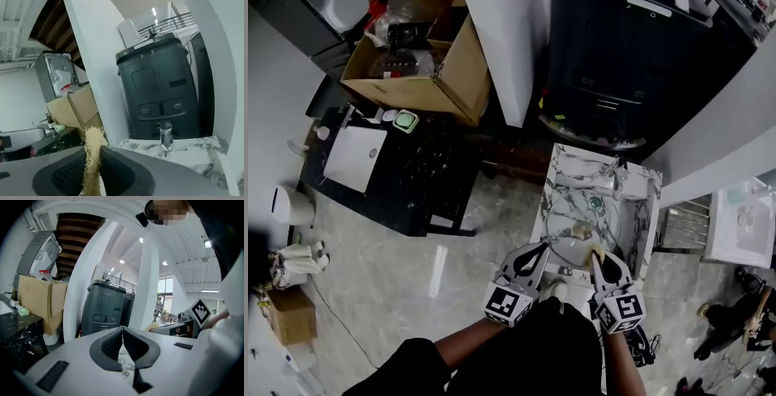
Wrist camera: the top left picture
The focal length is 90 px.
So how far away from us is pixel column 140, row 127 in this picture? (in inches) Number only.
31
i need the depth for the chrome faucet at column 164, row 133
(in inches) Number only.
13
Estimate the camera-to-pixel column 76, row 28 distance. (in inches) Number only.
27
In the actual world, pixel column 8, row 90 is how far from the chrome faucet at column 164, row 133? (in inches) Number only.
138
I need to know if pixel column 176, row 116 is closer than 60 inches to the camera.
yep
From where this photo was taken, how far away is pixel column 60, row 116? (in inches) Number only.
30
